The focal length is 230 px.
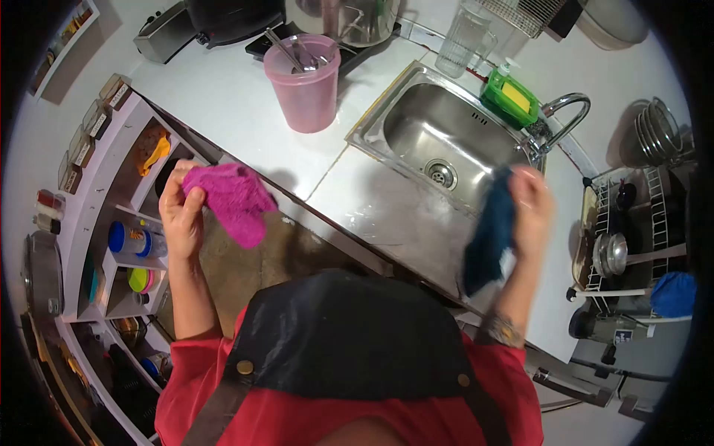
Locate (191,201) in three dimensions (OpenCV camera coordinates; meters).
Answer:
(-0.162, -0.022, 0.187)

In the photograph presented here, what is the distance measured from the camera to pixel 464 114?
53.9 cm

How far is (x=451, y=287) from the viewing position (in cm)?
39.4

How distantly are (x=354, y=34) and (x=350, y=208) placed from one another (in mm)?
433

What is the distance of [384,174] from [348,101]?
0.628ft

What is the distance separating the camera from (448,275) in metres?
0.399

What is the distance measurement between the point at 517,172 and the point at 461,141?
0.495m

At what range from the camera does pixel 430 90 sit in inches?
19.00

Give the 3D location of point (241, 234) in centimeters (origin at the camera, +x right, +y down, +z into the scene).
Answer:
(-14.3, 1.3, 26.5)

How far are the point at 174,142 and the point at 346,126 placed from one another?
96.6 cm

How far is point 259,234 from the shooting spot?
0.921 ft

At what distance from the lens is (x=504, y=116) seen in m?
0.472

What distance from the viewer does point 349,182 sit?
416 mm

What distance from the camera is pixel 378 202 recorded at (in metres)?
0.408

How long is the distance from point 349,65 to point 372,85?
73 mm

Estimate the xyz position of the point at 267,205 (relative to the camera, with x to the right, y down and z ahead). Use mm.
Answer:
(-108, -22, 272)

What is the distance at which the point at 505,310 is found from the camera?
0.827 ft
